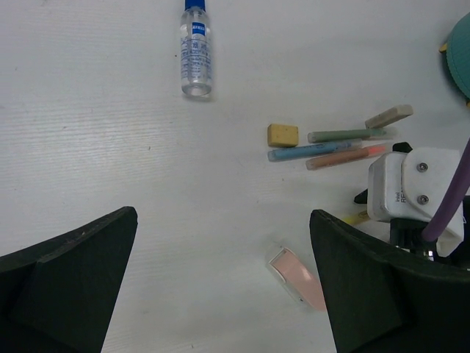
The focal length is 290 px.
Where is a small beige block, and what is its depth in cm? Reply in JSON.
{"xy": [281, 135], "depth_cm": 31.7}
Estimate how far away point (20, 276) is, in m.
0.070
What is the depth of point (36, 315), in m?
0.075
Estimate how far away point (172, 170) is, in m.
0.296
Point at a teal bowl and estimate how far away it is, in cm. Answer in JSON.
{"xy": [459, 40], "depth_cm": 36.9}
